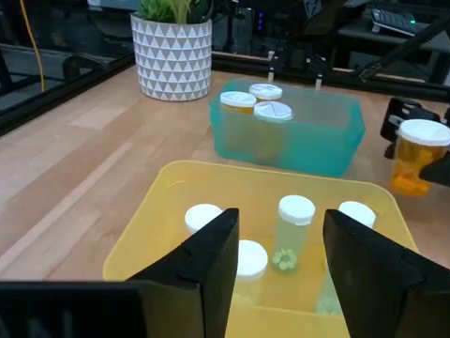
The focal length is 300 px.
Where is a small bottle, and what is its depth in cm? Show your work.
Location: (296, 207)
Edges: (276, 229), (305, 238)
Apparent span = sqrt((305 - 276)^2 + (238 - 229)^2) = 30 px
Physical span: about 2.4 cm
Distance from the camera = focal length * physical span / apparent span = 300 * 2.4 / 30 = 24.0 cm
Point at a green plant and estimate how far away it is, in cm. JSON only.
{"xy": [184, 14], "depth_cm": 46.9}
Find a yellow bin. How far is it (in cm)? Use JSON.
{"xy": [192, 182], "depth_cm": 26.3}
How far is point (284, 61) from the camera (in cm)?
69.1
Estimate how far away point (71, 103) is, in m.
0.488
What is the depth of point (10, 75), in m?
2.832
